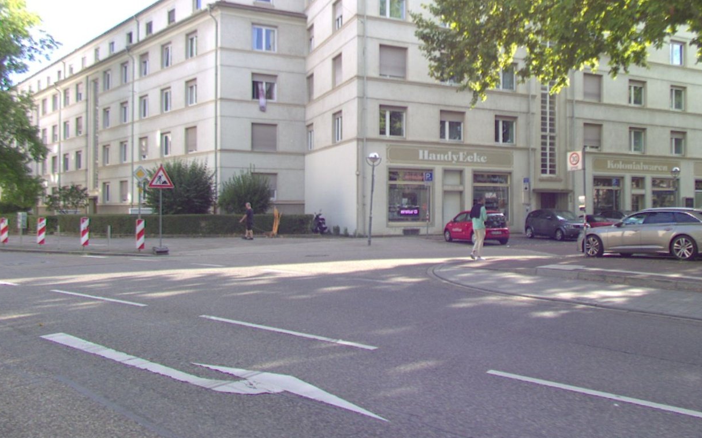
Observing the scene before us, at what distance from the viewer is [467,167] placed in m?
30.7

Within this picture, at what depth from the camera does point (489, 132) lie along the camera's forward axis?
3125cm

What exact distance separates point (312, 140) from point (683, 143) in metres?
25.0

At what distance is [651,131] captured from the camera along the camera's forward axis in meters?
35.8

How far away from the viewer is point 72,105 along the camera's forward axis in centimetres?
5538

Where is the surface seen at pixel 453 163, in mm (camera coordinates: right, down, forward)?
(5523, -2868, 30432)

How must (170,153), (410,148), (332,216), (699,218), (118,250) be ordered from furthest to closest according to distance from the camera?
(170,153), (332,216), (410,148), (118,250), (699,218)

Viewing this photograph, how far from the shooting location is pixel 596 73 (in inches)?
1343

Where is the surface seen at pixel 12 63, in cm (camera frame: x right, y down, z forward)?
(-2583, -1164, 4627)

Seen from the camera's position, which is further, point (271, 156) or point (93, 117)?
point (93, 117)

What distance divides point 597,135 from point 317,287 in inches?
1135

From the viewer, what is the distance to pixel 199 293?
34.8 feet

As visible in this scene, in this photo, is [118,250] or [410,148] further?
[410,148]

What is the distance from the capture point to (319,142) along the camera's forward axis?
3403cm

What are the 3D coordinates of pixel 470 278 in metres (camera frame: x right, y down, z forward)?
(2.59, 1.24, 12.28)

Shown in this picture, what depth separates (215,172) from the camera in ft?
116

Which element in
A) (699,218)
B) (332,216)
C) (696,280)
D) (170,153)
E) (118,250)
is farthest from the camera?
(170,153)

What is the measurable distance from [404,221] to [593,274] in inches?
711

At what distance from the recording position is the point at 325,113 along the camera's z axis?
32873mm

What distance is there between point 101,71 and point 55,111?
13.9 meters

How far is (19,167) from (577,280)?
41593 mm

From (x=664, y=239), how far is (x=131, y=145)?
3928cm

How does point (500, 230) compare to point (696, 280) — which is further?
point (500, 230)
